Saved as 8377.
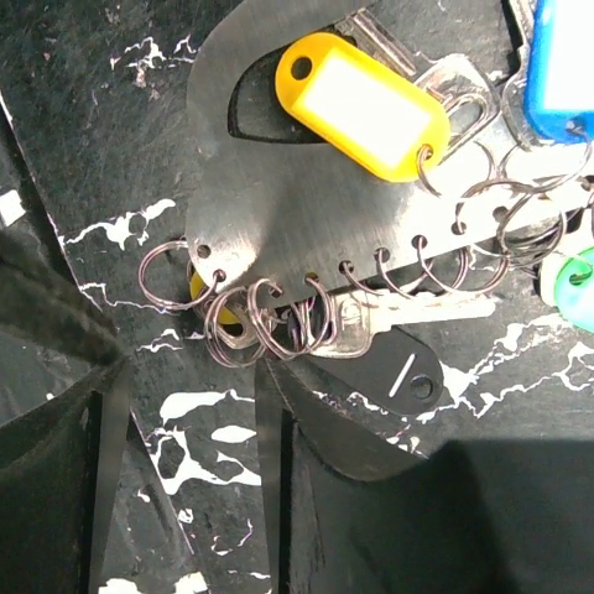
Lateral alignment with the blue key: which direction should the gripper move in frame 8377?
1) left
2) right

2

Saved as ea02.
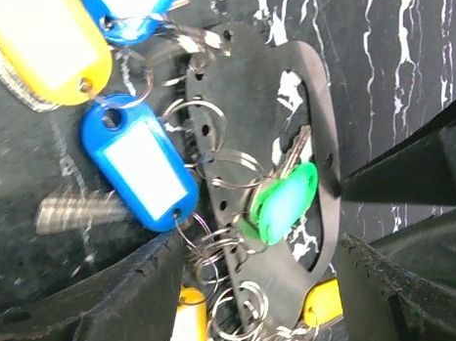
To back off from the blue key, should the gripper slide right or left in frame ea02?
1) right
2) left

1

